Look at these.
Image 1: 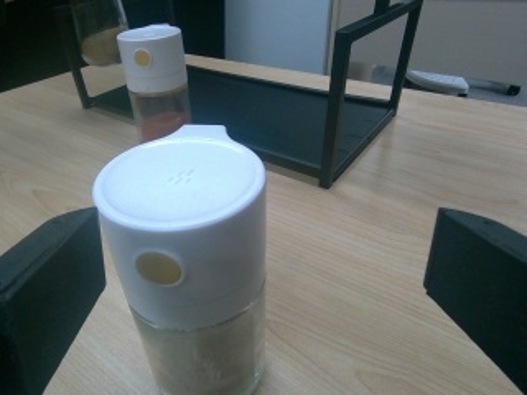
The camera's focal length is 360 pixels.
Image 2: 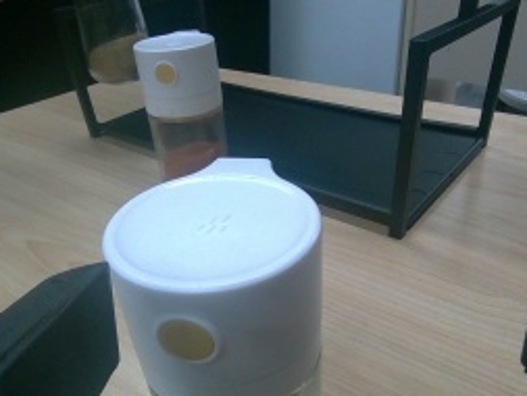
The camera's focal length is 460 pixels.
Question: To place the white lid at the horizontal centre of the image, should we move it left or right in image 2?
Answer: right

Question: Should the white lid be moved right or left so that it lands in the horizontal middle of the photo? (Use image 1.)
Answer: right

